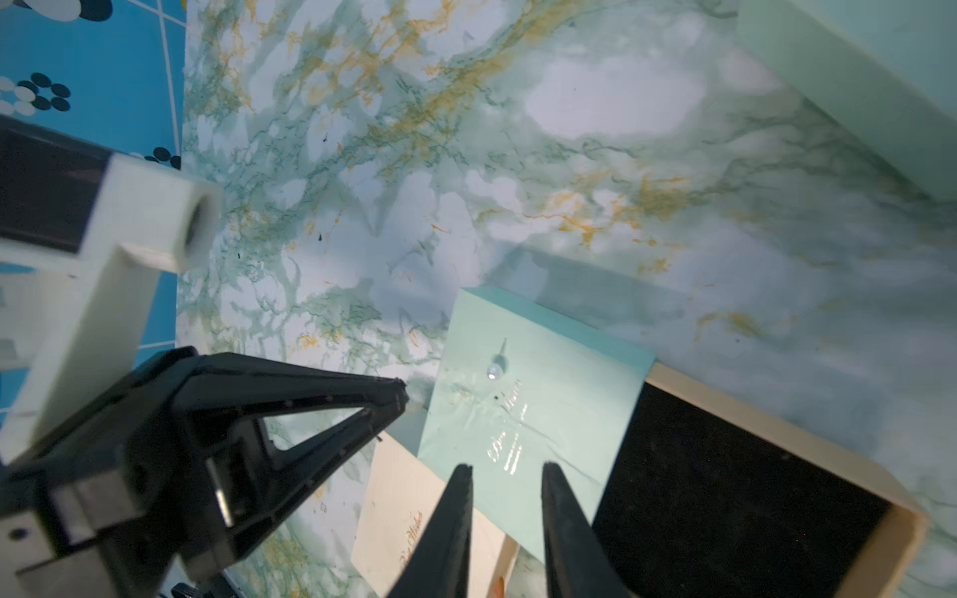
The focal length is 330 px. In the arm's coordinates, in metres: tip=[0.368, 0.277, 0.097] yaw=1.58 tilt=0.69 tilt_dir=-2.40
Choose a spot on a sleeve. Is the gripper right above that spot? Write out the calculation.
Sleeve: pixel (533, 414)
Spot straight below the gripper: (560, 425)
Offset right in the picture ≈ -0.012 m
Offset up in the picture ≈ 0.002 m
Picture right, in the arm's axes = (cos(yaw), sin(yaw)) = (cos(1.58), sin(1.58)) = (-0.009, 1.000)
Picture up, in the arm's axes = (-sin(yaw), cos(yaw)) = (-1.000, -0.009)
Move = offset right * picture right + offset up * picture up = -0.012 * (-0.009, 1.000) + 0.002 * (-1.000, -0.009) = (-0.002, -0.012) m
Goal = tip + move = (0.368, 0.277) + (-0.002, -0.012) = (0.366, 0.265) m
Distance to move = sqrt((-0.002)^2 + (-0.012)^2) = 0.012 m
Lined up (within 0.02 m)? 0.012 < 0.02, so yes
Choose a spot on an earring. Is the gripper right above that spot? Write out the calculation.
Earring: pixel (494, 370)
Spot straight below the gripper: (560, 425)
Offset right in the picture ≈ -0.030 m
Offset up in the picture ≈ 0.019 m
Picture right, in the arm's axes = (cos(yaw), sin(yaw)) = (cos(1.58), sin(1.58)) = (-0.009, 1.000)
Picture up, in the arm's axes = (-sin(yaw), cos(yaw)) = (-1.000, -0.009)
Move = offset right * picture right + offset up * picture up = -0.030 * (-0.009, 1.000) + 0.019 * (-1.000, -0.009) = (-0.019, -0.030) m
Goal = tip + move = (0.368, 0.277) + (-0.019, -0.030) = (0.349, 0.247) m
Distance to move = sqrt((-0.019)^2 + (-0.030)^2) = 0.036 m
Lined up (within 0.02 m)? 0.036 >= 0.02, so no
